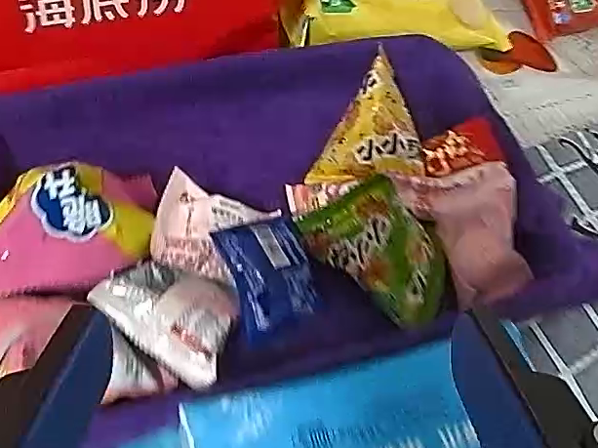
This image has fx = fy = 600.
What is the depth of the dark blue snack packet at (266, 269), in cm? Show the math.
Physical size ≈ 5.3 cm
Edges: (250, 222), (286, 322)
Size in pixels = √((286 − 250)² + (322 − 222)²) = 106 px
Depth = focal length × physical size / size in pixels = 600 × 5.3 / 106 = 30.0 cm
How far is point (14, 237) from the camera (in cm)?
24.2
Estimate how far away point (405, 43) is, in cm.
41.1
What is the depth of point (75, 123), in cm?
35.7
